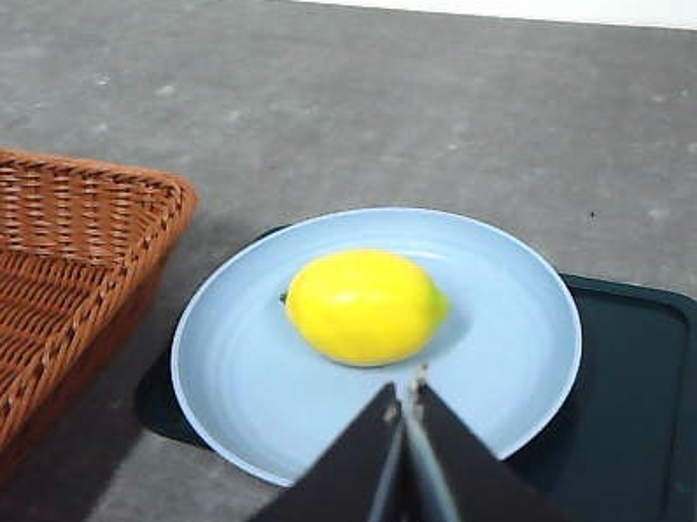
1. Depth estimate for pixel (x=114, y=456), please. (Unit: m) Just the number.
0.382
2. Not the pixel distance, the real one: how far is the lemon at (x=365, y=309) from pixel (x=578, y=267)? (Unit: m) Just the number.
0.154
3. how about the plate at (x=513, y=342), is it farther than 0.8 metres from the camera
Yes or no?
no
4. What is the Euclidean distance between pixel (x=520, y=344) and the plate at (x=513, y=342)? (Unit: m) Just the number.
0.004
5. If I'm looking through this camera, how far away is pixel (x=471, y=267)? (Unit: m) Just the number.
0.433
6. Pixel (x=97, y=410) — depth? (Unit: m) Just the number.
0.405
